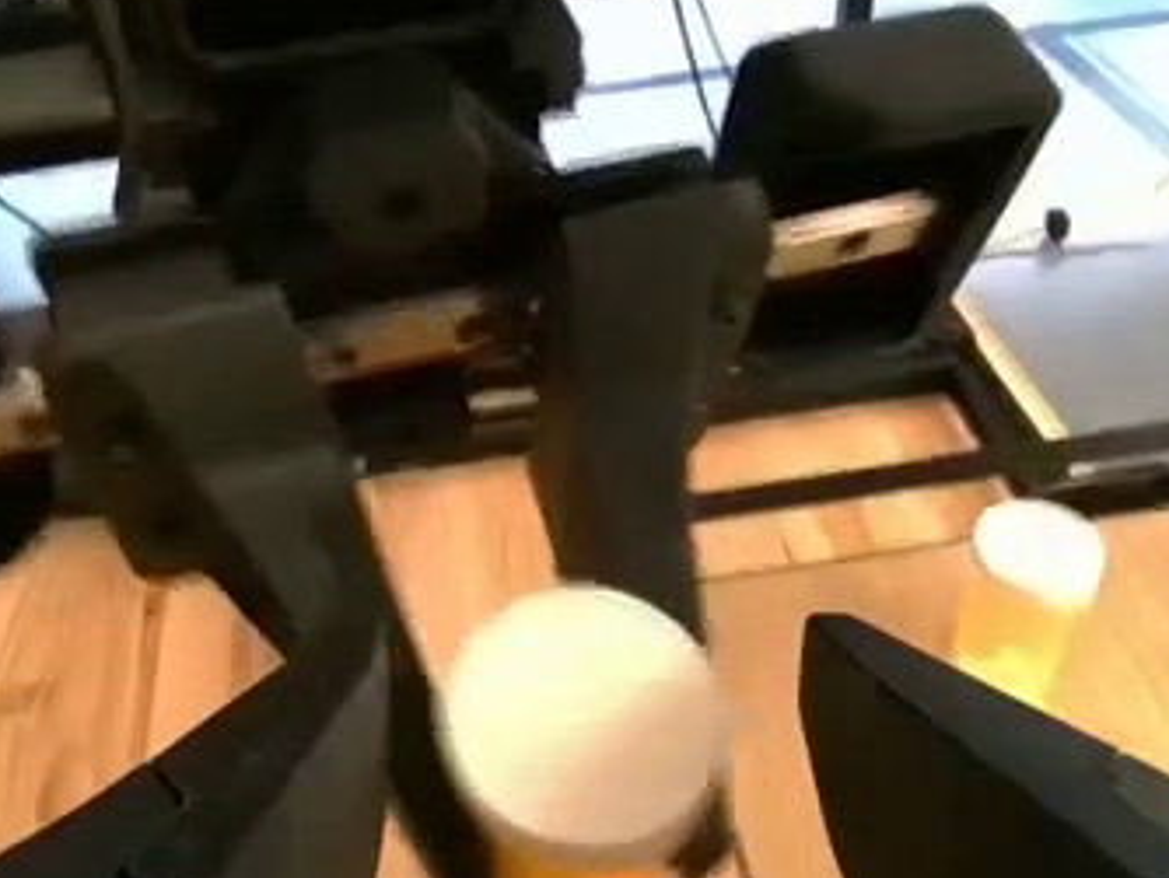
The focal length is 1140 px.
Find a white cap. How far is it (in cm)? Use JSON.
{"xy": [579, 711], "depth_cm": 10.9}
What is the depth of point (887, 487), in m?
0.551
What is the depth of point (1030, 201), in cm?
230.1
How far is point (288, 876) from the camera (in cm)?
7.1
